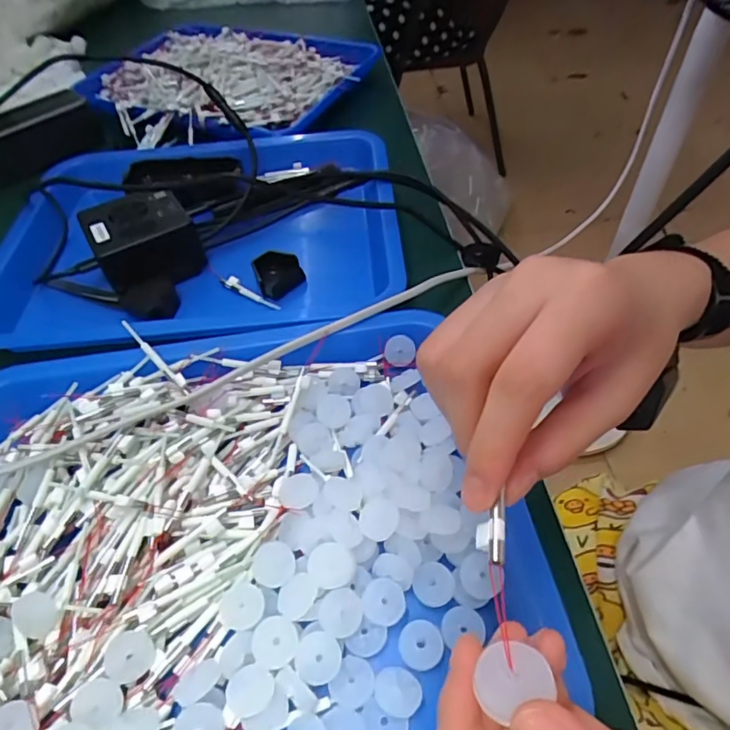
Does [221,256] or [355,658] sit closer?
[355,658]

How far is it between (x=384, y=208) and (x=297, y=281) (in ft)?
0.298

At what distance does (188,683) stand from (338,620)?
71 mm

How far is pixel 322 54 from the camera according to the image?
0.662m

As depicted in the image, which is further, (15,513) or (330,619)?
(15,513)

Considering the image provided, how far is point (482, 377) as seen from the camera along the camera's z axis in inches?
6.91

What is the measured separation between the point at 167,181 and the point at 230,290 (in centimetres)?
18.9

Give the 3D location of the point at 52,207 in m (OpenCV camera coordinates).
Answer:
(-0.288, -0.145, 0.488)

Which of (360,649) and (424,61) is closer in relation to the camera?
(360,649)

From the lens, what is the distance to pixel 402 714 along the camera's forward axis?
231 millimetres

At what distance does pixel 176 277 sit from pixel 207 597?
0.868 feet

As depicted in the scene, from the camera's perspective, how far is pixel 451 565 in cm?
27.4

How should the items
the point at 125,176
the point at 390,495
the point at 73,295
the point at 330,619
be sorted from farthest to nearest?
1. the point at 125,176
2. the point at 73,295
3. the point at 390,495
4. the point at 330,619

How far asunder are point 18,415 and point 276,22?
0.938 m

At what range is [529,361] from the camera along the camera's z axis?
6.48 inches

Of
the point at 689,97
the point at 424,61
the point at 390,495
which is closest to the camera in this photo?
the point at 390,495

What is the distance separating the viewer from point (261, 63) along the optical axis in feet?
2.025

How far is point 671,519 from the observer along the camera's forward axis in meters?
0.425

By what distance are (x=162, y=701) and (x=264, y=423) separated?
0.150 meters

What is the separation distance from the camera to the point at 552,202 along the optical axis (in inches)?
74.09

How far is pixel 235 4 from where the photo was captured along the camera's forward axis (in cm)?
88.2

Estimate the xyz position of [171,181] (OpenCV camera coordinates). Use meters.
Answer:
(-0.196, -0.185, 0.537)

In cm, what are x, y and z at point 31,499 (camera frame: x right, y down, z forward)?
(-19.0, 7.7, 30.3)
